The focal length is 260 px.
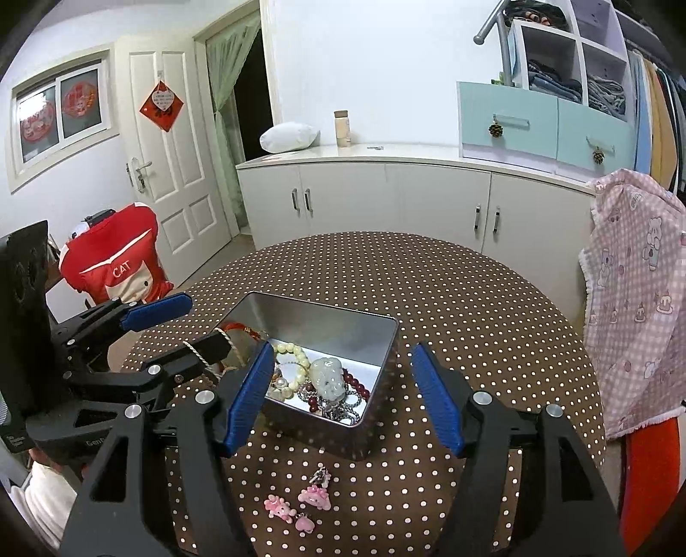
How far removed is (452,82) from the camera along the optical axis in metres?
0.890

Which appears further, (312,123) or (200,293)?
(312,123)

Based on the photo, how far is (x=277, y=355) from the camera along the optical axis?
252mm

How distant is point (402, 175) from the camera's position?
0.854m

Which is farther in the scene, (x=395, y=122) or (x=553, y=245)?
(x=395, y=122)

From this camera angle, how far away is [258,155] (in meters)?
2.118

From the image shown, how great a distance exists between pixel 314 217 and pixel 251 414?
109.9 centimetres

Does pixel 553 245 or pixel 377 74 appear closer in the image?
pixel 553 245

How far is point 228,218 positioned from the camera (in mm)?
2225

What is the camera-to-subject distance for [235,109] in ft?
6.516

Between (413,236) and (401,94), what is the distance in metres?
1.038

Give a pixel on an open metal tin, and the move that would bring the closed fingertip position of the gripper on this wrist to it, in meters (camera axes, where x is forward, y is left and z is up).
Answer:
(343, 330), offset (0.089, 0.000, -0.006)

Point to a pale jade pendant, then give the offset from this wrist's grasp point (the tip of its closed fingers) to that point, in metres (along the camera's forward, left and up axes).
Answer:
[328, 377], offset (0.082, 0.012, -0.046)

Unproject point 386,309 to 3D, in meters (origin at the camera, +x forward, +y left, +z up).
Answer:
(0.299, -0.050, -0.034)

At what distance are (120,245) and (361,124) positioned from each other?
1265 millimetres

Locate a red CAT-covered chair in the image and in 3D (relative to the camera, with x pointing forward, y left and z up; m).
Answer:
(116, 266), at (0.700, 0.818, 0.048)

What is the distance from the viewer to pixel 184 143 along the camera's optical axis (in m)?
1.554

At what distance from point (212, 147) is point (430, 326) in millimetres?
2309

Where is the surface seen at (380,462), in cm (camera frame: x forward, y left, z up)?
(15.7, -2.8, -13.3)

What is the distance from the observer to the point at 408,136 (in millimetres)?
1155
